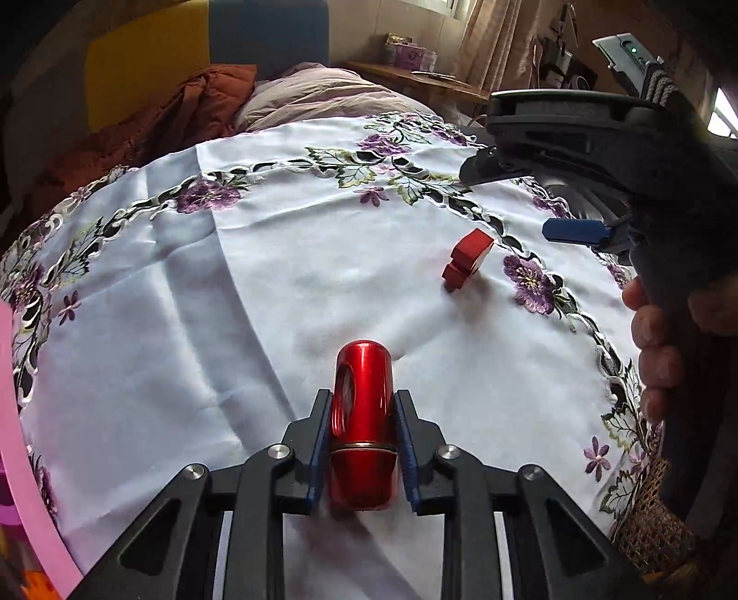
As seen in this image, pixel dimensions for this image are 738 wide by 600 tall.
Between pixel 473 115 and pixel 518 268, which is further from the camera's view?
pixel 473 115

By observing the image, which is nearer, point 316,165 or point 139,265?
point 139,265

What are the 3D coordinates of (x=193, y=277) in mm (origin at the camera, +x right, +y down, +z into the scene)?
(-105, -28, 152)

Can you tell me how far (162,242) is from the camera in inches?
6.50

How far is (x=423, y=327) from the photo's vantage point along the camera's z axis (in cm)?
15.8

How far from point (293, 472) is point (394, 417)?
0.045m

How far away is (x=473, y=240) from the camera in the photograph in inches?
6.44

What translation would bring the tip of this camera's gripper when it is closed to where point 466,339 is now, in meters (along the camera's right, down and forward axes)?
(0.060, -0.025, 0.027)

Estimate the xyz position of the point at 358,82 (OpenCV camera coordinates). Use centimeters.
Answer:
(-0.9, -48.5, 42.4)

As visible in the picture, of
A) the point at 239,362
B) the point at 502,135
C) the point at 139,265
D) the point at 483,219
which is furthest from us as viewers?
the point at 483,219

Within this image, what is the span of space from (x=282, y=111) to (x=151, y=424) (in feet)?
1.690

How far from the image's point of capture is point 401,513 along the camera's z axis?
0.100 meters

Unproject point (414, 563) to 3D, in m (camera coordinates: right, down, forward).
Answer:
(0.022, 0.102, 0.086)

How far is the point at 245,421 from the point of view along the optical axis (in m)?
0.113

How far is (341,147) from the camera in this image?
0.274m

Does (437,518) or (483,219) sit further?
(483,219)

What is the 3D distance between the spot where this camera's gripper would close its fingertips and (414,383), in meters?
0.027

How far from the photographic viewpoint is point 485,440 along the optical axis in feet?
0.407

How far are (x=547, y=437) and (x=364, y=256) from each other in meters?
0.161

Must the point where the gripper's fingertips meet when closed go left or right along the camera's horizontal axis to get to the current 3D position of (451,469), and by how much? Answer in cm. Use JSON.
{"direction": "right", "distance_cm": 2.4}

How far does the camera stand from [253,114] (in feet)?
1.319

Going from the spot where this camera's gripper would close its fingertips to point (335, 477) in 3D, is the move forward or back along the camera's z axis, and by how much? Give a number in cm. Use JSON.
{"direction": "back", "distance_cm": 4.3}

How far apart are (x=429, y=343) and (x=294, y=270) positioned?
91 millimetres

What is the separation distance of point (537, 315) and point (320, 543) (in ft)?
0.629

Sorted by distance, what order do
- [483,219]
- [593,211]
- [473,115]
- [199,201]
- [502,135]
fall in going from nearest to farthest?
[502,135] < [199,201] < [483,219] < [593,211] < [473,115]

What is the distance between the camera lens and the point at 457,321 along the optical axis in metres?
0.164

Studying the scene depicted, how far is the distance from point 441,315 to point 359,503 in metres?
0.116
